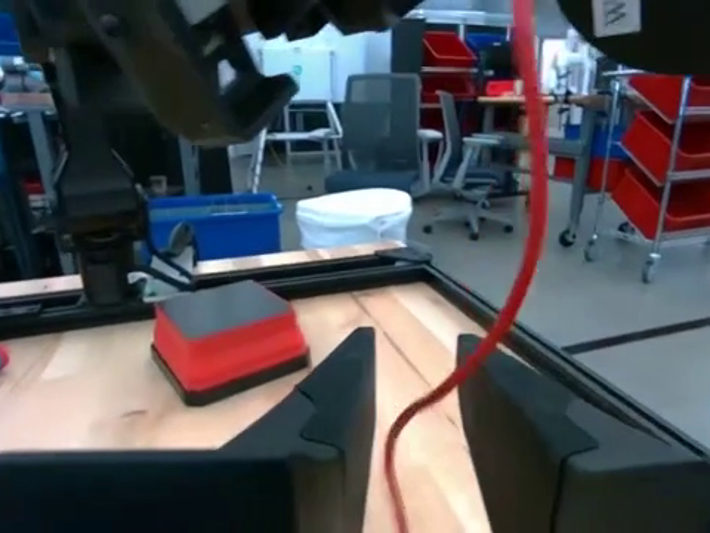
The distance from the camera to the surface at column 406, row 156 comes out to 286 centimeters.
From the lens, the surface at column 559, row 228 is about 345 centimeters away.
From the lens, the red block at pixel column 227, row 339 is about 38 centimeters away.
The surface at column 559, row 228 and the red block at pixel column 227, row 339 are 348 centimeters apart.
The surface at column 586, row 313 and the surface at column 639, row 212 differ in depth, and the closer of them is the surface at column 586, row 313.
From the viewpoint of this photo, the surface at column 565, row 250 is 312 centimeters away.
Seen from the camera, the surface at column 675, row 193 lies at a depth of 265 centimeters.
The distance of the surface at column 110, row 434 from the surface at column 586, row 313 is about 229 centimeters.
